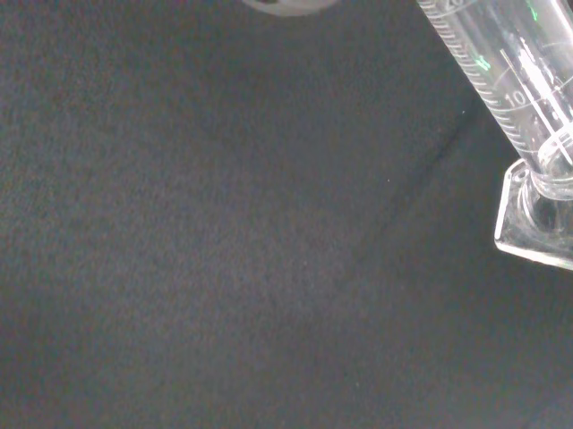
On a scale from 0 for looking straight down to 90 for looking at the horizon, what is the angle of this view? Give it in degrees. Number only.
28
